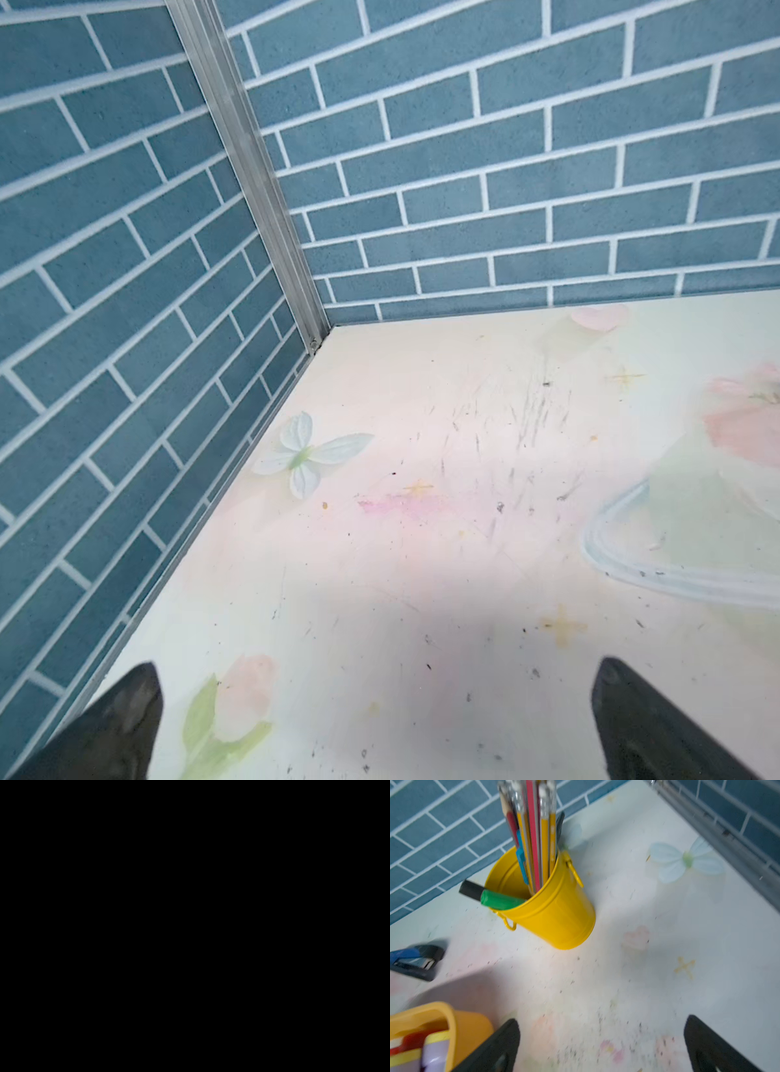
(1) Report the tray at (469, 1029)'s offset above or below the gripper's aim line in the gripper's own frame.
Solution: 0.11 m down
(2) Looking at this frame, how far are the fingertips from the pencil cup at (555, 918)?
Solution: 0.13 m
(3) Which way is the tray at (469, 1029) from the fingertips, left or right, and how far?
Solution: 0.16 m to the left
